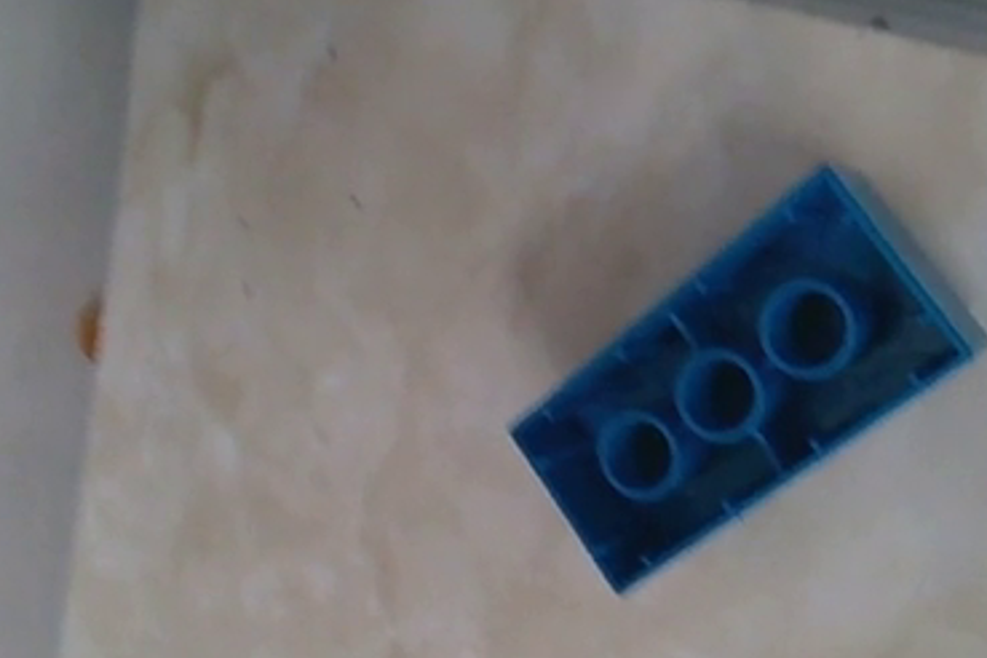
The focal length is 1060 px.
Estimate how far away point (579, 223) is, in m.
0.183
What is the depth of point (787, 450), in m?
0.149
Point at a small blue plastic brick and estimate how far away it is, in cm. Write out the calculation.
Location: (814, 327)
Opposite edges: (555, 493), (917, 250)
Size in pixels = sqrt((917 - 555)^2 + (493 - 250)^2) = 436 px
True size ≈ 6.4 cm
Distance = focal length * true size / size in pixels = 1060 * 6.4 / 436 = 15.6 cm
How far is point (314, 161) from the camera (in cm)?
21.0
